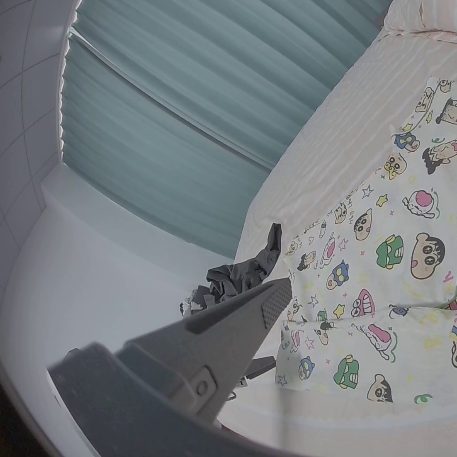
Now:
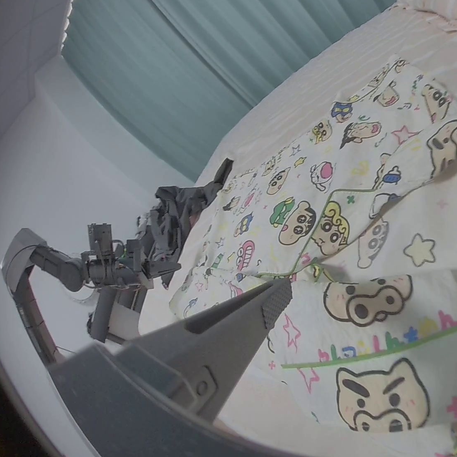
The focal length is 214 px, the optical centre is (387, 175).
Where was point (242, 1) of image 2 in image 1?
[233, 72]
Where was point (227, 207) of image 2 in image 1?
[302, 266]
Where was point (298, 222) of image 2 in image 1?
[426, 254]
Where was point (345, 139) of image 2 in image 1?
[432, 164]
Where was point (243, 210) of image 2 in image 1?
[328, 261]
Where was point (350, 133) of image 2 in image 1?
[434, 157]
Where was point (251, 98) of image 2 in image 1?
[267, 162]
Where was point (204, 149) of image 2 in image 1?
[232, 222]
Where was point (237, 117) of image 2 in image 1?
[257, 183]
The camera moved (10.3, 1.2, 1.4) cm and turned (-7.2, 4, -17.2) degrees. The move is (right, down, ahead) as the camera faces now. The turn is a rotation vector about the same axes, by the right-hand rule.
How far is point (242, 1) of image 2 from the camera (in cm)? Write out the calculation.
Match in image 1: (233, 72)
Lens distortion: too large to triangulate
Estimated depth ≈ 102.1 cm
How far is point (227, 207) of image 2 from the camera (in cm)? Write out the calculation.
Match in image 1: (302, 266)
Lens distortion: too large to triangulate
Estimated depth ≈ 41.7 cm
